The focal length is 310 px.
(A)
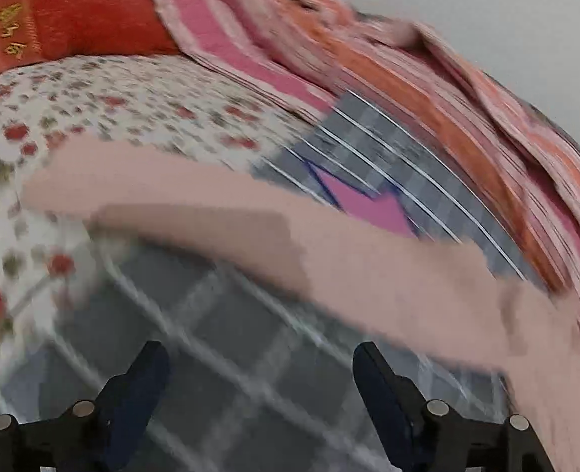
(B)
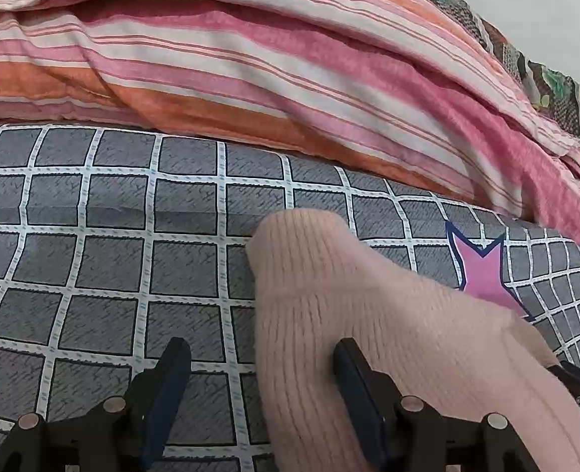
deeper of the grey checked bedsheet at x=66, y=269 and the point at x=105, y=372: grey checked bedsheet at x=66, y=269
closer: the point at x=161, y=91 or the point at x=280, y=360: point at x=280, y=360
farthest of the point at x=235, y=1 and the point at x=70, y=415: point at x=235, y=1
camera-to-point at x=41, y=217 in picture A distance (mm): 116
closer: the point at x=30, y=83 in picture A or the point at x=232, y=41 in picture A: point at x=30, y=83 in picture A
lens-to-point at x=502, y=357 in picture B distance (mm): 139
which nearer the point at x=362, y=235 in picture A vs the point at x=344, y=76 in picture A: point at x=362, y=235 in picture A
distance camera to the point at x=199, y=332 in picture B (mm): 136
